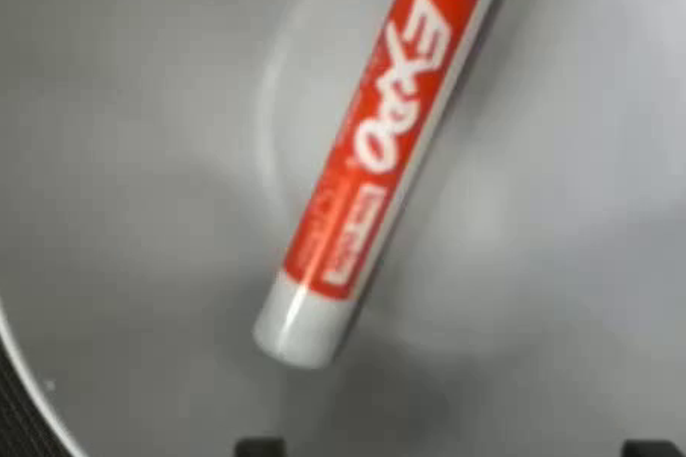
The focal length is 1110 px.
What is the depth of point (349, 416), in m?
0.234
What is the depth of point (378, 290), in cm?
24.1
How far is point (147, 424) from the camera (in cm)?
21.1
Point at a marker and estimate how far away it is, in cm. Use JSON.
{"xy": [355, 196], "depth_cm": 22.1}
